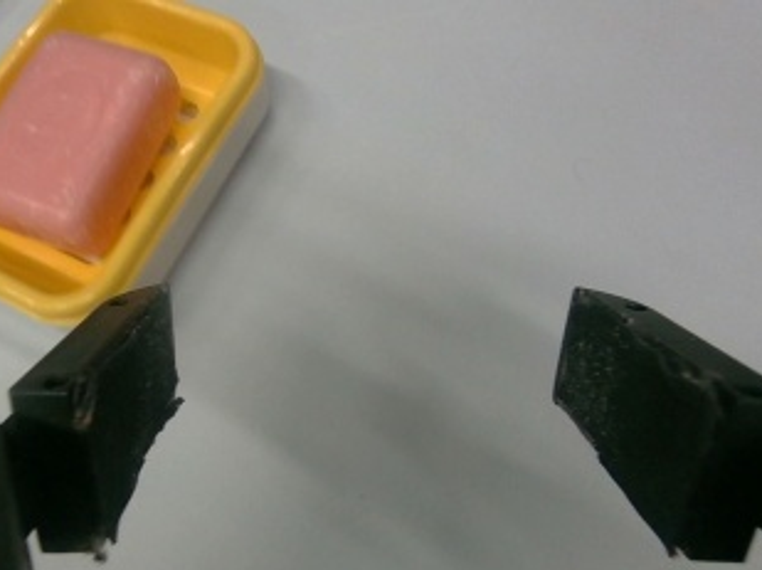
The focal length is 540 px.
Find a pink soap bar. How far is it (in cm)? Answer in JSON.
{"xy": [53, 171], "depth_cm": 17.8}
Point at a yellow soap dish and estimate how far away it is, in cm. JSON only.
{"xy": [196, 169], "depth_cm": 18.8}
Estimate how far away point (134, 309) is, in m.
0.088
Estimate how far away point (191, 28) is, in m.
0.208
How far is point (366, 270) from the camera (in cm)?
20.5
